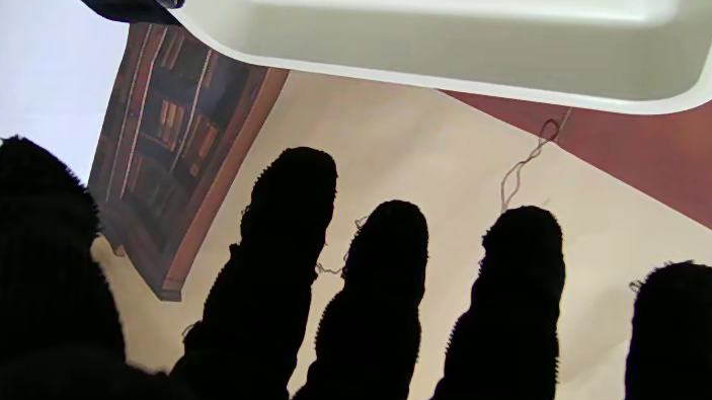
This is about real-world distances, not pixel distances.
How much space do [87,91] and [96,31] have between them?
0.124 meters

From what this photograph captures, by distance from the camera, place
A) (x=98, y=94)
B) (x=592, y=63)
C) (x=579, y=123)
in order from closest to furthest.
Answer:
(x=592, y=63)
(x=579, y=123)
(x=98, y=94)

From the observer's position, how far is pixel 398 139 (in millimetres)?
887

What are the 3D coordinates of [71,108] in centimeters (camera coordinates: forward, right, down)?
(103.5, -57.4, -18.5)

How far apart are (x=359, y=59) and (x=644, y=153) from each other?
1.647ft

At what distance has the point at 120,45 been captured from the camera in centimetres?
104.4

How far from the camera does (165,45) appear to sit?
974mm

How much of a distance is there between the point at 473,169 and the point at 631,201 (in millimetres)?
194

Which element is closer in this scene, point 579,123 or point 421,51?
point 421,51

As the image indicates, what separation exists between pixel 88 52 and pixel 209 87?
0.918 ft

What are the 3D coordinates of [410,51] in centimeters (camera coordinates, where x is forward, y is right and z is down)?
(33.2, 3.0, -8.8)

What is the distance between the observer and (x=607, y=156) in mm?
742

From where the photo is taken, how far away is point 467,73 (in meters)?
0.319

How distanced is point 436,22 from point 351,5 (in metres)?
0.053

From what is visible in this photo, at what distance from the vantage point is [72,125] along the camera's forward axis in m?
1.052

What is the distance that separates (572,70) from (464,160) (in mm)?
530

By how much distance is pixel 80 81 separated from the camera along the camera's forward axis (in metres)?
1.019

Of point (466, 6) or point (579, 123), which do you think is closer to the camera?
point (466, 6)

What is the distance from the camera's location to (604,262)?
0.747 meters

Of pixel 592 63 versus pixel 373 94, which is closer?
pixel 592 63

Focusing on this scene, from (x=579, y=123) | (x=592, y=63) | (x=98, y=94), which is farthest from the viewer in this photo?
(x=98, y=94)

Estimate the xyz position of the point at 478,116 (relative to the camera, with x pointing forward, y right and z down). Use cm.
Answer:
(81.9, 16.8, -11.8)

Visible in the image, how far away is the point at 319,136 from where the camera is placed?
38.44 inches
